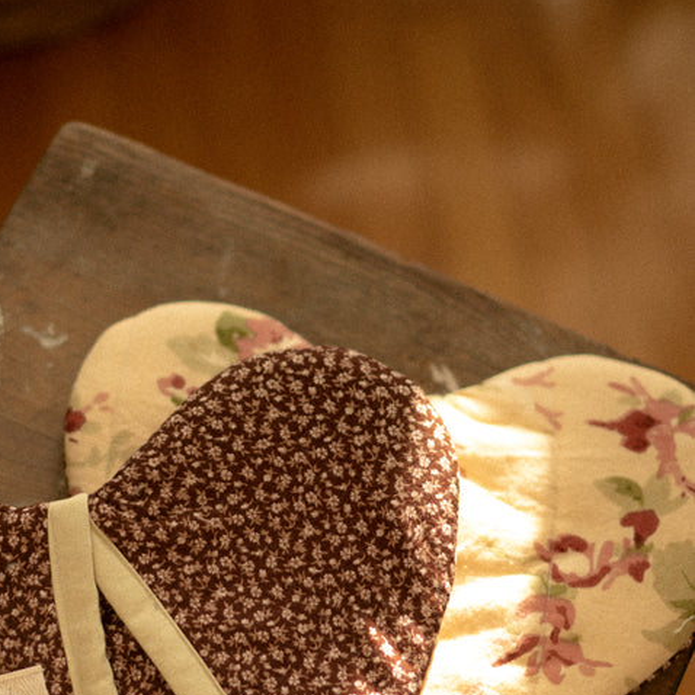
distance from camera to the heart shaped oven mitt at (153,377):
519 millimeters
